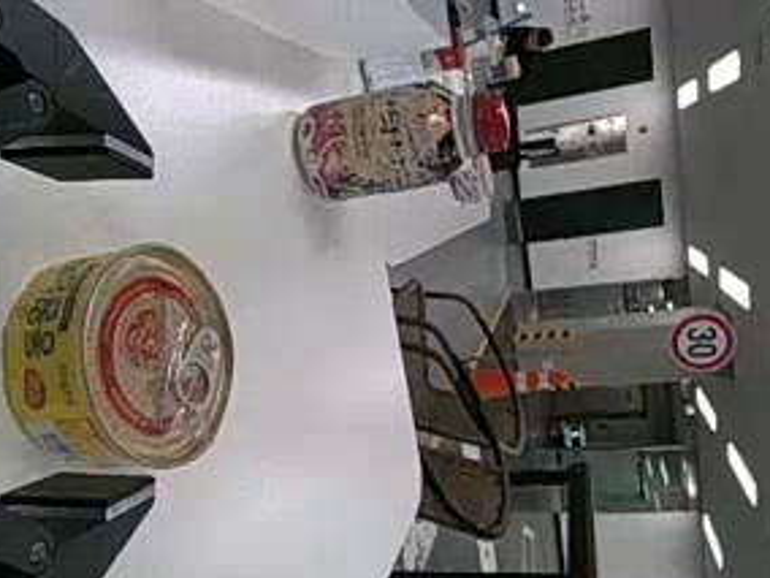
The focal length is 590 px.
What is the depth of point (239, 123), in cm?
32.0
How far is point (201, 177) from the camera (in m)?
0.282
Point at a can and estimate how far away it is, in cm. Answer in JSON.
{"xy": [115, 337], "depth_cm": 18.3}
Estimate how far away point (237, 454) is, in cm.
28.6
